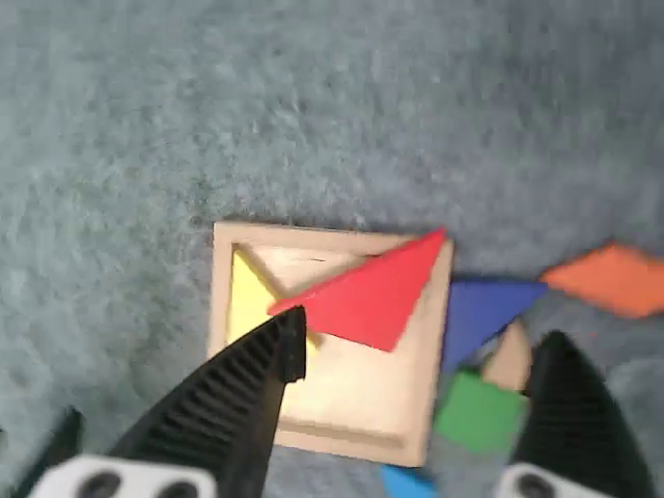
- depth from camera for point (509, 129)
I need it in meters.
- 0.22 meters.
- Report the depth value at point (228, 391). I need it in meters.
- 0.10 meters.
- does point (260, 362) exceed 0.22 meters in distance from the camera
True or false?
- False.
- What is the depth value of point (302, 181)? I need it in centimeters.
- 24 centimeters.
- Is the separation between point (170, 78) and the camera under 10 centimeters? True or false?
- False.
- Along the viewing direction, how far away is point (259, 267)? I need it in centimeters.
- 25 centimeters.
